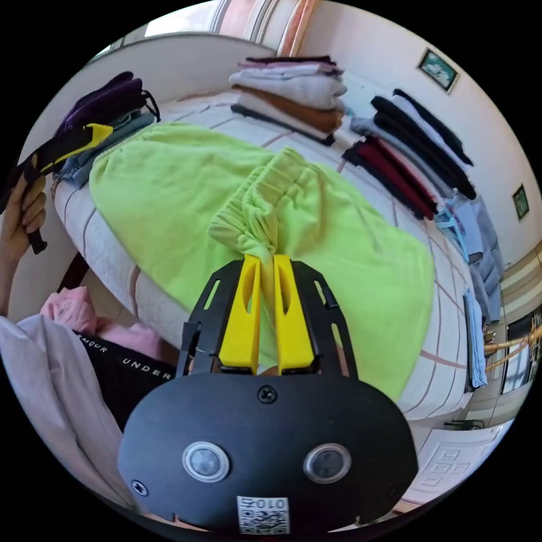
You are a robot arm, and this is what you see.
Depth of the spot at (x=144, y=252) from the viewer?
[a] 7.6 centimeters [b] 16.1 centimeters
b

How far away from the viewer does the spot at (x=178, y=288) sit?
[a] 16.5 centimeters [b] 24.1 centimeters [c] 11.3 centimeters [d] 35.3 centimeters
a

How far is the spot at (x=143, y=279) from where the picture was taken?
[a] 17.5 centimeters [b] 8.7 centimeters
a

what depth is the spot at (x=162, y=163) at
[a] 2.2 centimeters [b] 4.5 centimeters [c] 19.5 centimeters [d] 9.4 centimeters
c

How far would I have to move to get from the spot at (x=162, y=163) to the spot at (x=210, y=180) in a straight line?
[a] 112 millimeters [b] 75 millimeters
a

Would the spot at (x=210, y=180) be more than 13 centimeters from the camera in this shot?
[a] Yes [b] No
a

